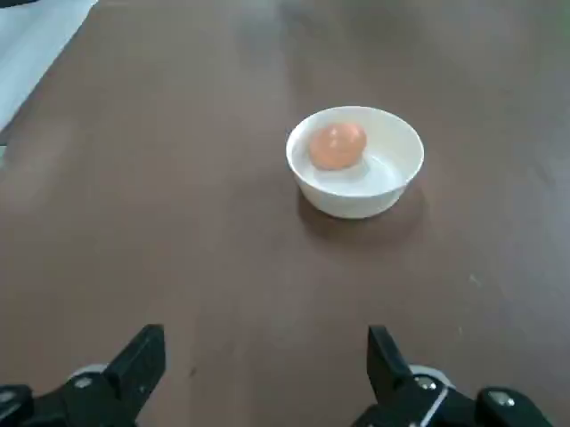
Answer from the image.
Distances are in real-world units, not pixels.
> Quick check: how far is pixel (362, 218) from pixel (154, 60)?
About 41.9 cm
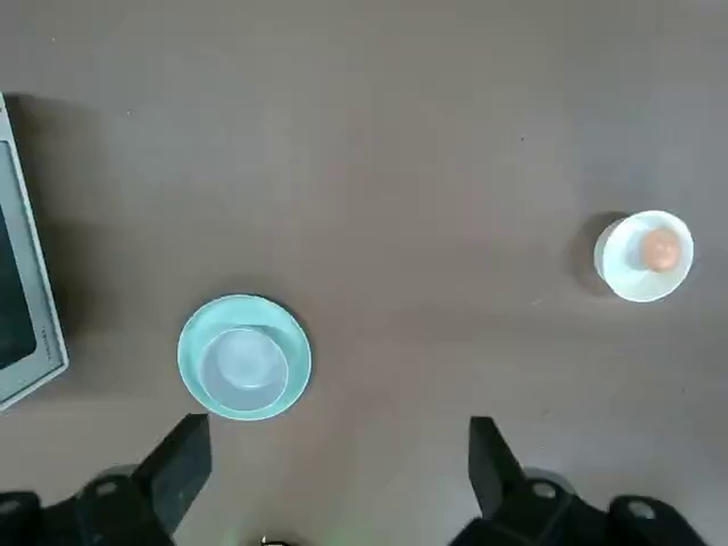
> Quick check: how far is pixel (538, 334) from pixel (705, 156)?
About 32.5 cm
